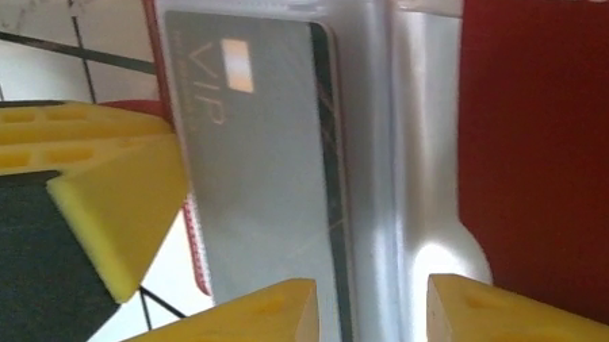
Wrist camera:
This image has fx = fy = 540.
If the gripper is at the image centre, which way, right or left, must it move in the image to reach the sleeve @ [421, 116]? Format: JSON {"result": "right"}
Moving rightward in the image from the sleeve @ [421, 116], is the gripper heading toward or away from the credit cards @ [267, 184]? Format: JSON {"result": "away from"}
